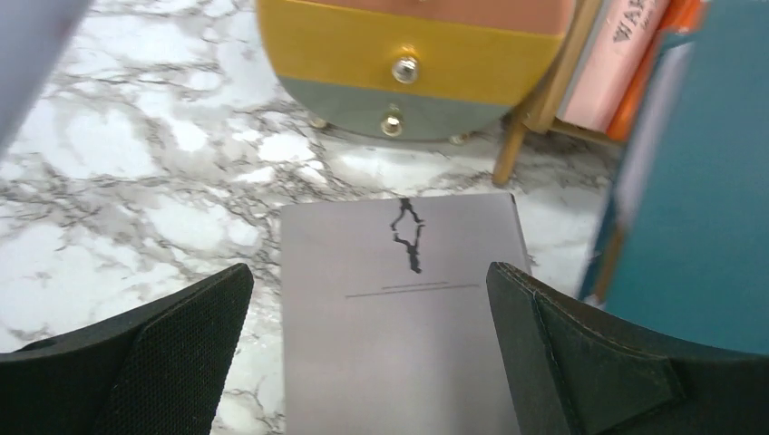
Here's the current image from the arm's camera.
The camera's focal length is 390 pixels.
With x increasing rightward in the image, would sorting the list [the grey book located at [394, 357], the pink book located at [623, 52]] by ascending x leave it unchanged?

Yes

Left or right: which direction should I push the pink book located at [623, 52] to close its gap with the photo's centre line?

Left

